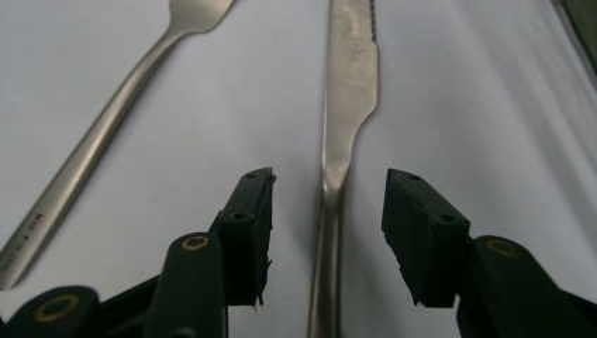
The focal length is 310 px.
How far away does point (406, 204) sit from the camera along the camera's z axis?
82 millimetres

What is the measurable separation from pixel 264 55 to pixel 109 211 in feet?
0.300

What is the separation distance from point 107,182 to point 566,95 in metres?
0.191

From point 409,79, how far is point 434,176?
41 mm

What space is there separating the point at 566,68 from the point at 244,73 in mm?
129

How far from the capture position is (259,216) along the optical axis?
7.8 centimetres

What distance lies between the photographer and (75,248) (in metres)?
0.128

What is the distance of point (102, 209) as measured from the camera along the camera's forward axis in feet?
0.417

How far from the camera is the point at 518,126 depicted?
123 millimetres

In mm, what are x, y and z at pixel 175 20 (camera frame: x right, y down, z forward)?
(-50, -60, 124)

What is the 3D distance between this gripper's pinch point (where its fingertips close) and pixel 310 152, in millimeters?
19

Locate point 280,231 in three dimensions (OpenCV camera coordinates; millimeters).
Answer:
(-7, 26, 126)

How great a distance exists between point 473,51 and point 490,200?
0.061 m

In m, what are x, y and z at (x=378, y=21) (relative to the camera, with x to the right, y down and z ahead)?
(0.032, -0.060, 0.123)

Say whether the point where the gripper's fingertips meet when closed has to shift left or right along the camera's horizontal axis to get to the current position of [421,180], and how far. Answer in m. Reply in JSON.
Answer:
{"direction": "right", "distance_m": 0.027}

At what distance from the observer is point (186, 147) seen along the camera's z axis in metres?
0.126

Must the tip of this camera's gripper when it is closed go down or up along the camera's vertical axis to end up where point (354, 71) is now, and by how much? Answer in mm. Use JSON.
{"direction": "up", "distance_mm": 46}

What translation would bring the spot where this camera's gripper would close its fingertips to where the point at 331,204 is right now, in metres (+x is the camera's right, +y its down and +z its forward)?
(0.005, 0.008, 0.012)

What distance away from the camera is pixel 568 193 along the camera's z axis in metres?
0.124

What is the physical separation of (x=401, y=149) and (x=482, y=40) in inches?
2.15

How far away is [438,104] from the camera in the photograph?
12.3cm

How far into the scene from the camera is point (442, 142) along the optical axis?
0.124 meters
